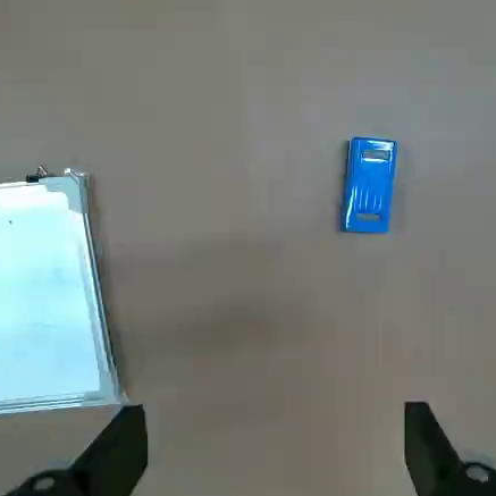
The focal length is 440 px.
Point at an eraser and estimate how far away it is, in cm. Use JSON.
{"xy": [370, 183], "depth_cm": 50.9}
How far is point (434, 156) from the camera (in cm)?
53.4
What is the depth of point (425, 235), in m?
0.549
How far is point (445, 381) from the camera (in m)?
0.579
